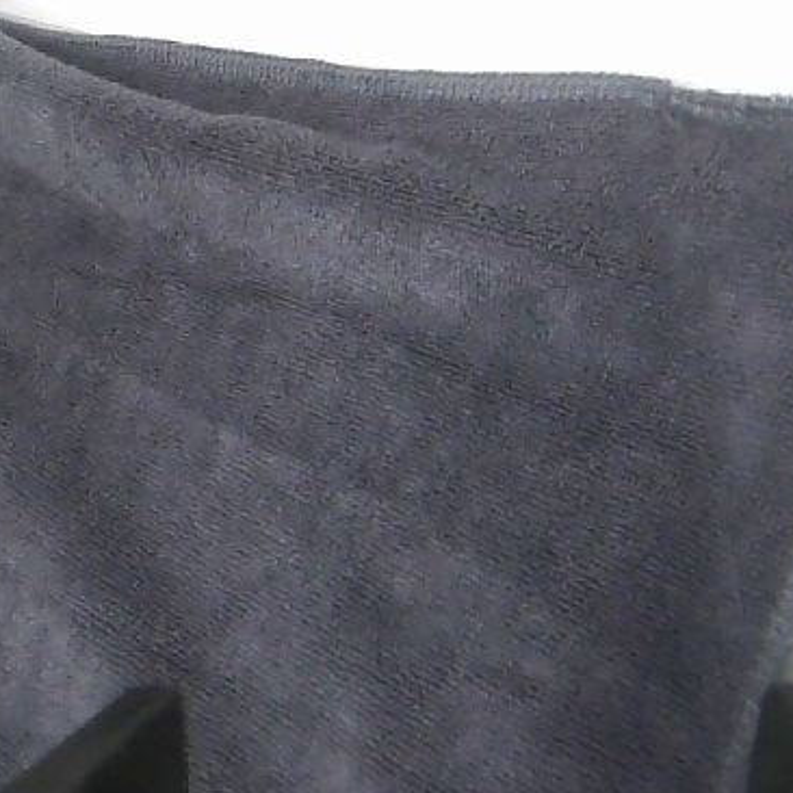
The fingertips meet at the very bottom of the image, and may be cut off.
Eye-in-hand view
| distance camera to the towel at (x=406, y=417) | 7.9 inches |
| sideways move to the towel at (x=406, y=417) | left by 0.4 inches |
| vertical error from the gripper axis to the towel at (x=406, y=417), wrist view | up by 0.5 inches |
